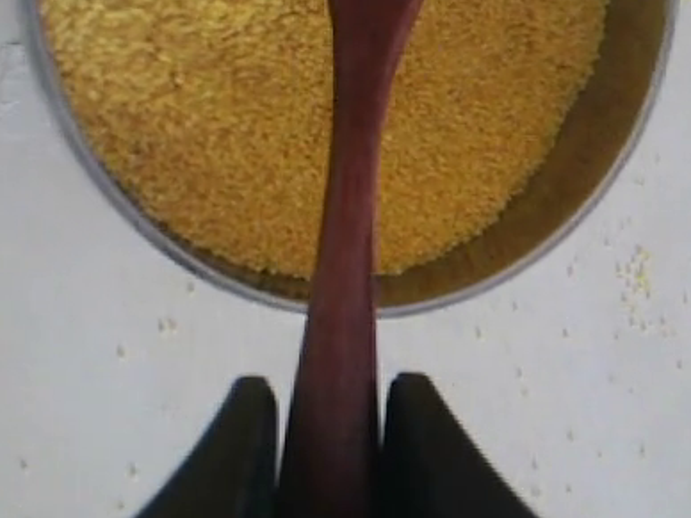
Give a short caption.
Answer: A gripper holds a dark reddish-brown utensil over a metal bowl of small yellow grains.
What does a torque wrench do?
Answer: It tightens a fastener to a chosen torque.
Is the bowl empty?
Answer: No, it holds yellow grains.
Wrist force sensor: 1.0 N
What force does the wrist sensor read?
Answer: The wrist force sensor reads 1.0 N.
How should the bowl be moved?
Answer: Keep it level to avoid spills.
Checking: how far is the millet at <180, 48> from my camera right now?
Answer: 6.7 in
